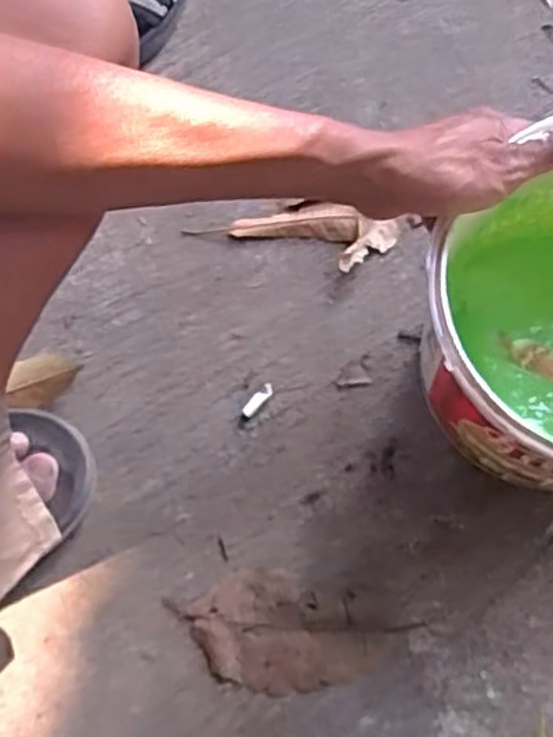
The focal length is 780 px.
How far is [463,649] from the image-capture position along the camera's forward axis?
0.525 metres

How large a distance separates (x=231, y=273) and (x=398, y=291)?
130 mm

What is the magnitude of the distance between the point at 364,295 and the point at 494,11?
29.1 centimetres

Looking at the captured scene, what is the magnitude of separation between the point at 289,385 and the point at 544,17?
1.290 ft

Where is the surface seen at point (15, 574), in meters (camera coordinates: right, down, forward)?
(-0.136, 0.106, 0.442)

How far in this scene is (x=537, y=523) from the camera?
1.772 feet

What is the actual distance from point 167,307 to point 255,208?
10.4 cm

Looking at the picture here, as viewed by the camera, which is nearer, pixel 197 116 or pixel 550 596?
pixel 197 116

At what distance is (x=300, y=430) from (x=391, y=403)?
0.069 m

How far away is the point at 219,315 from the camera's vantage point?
0.596 meters

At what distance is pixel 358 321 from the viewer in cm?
58.4

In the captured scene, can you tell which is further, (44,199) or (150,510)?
(150,510)

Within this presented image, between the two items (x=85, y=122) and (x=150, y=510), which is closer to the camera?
(x=85, y=122)

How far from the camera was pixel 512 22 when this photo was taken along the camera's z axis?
0.636 metres

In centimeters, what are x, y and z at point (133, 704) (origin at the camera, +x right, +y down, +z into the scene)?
(-9.0, 21.2, 54.2)

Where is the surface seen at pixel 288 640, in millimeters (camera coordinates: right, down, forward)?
(9, 175, 535)

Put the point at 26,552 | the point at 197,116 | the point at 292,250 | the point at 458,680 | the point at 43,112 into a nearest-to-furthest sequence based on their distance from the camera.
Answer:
the point at 43,112 → the point at 197,116 → the point at 26,552 → the point at 458,680 → the point at 292,250

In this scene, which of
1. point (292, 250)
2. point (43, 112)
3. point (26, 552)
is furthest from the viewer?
point (292, 250)

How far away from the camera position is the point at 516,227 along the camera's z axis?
1.714 ft

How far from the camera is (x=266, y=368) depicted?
1.912 feet

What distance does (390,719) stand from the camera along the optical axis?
1.708ft

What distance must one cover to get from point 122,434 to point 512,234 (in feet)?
1.037

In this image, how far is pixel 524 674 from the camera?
1.697 feet
